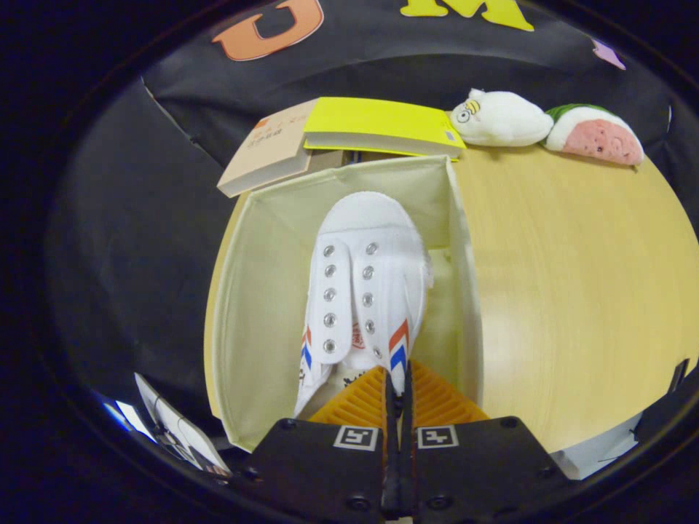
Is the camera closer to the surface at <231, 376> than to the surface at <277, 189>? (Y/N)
Y.
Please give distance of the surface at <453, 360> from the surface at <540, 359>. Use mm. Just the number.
110
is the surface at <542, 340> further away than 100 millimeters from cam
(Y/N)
Y.
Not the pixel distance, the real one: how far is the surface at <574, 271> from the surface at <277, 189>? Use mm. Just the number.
371
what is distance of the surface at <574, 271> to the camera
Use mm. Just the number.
202
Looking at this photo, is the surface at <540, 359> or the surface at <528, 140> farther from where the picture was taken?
surface at <528, 140>
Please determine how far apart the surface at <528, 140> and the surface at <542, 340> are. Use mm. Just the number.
372
